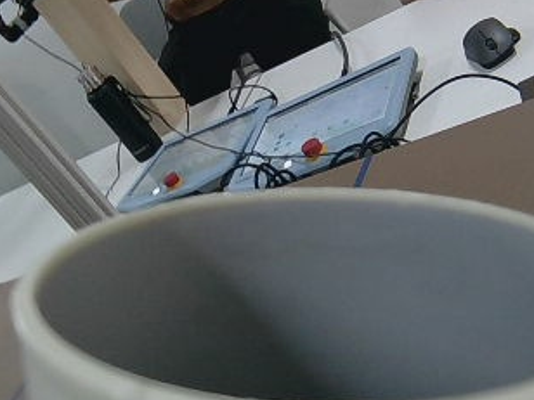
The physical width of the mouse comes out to 63 mm.
